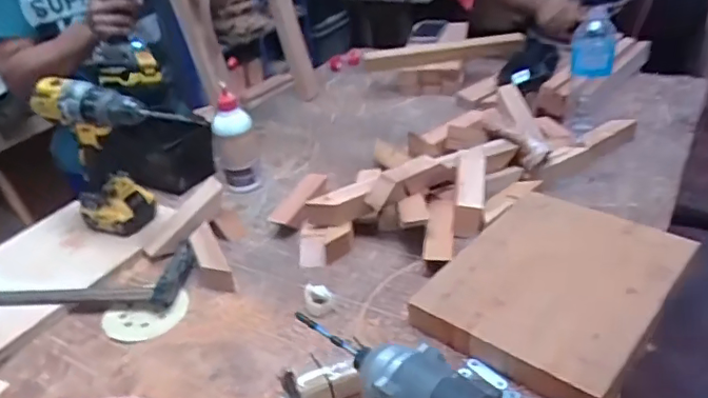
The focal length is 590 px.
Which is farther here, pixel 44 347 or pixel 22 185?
pixel 22 185

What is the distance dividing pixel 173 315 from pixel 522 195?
575 millimetres

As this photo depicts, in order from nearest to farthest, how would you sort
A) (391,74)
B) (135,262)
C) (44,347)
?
(44,347)
(135,262)
(391,74)

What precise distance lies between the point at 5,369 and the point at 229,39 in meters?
2.069

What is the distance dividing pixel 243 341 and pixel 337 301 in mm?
140

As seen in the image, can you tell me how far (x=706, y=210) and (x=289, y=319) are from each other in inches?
93.07

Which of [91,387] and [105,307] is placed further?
[105,307]

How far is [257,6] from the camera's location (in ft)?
7.897

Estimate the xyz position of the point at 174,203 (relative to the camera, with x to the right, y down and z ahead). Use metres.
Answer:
(-0.337, 0.009, 1.107)

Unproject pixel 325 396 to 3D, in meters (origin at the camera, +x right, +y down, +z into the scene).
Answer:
(-0.032, 0.218, 0.651)

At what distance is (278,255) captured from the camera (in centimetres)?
96.7

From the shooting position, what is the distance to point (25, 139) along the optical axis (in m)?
1.923

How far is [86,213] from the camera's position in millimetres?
1020

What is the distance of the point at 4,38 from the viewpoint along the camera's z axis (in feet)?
4.242

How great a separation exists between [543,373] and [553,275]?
0.165 m

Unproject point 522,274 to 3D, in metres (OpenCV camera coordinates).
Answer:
(0.225, 0.101, 0.788)

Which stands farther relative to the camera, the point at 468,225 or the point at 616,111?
the point at 616,111

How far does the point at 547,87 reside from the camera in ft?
4.069

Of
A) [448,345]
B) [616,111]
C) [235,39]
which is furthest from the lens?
[235,39]

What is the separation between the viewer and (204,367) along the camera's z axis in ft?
2.513

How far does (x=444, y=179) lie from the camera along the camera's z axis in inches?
38.12

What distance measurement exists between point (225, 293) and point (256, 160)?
0.330 meters

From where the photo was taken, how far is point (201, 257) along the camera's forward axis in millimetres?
900
